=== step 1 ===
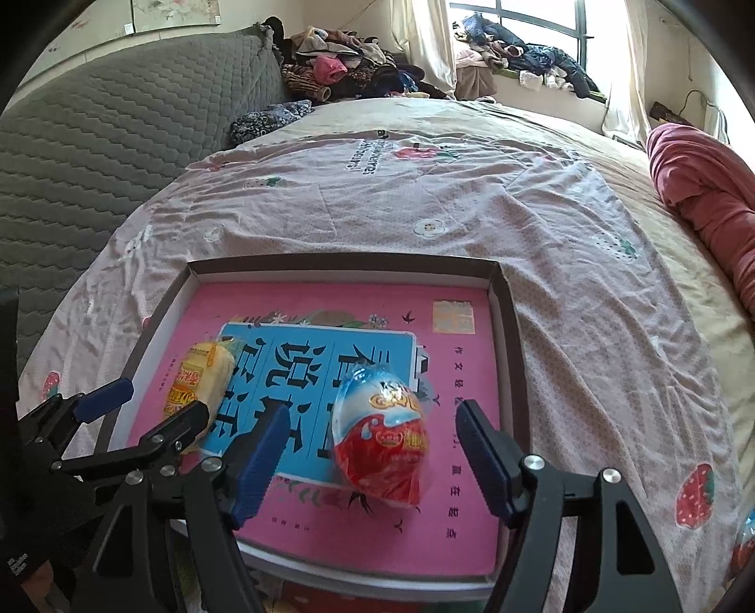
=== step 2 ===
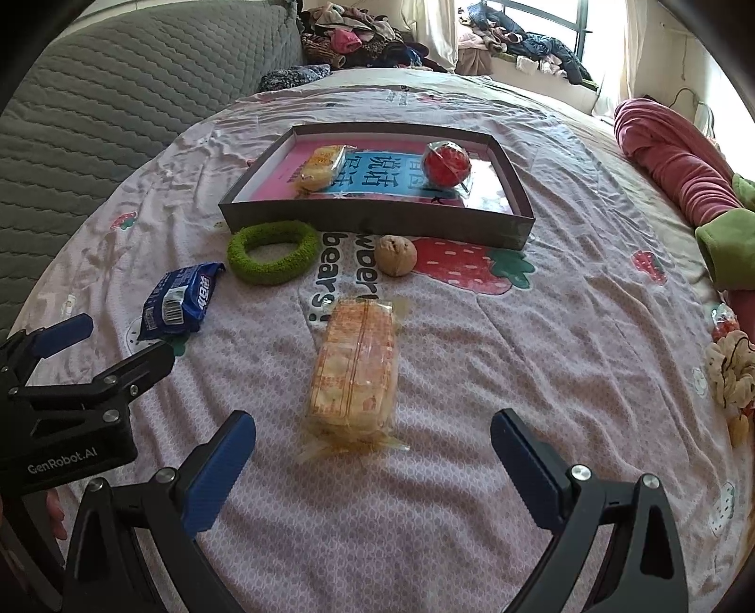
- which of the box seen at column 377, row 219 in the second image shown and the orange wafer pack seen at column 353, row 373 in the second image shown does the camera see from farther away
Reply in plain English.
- The box is the farther one.
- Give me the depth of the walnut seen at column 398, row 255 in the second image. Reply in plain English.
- 20.6 centimeters, roughly.
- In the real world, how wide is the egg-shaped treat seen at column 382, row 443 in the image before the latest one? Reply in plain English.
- My estimate is 4.4 centimeters.
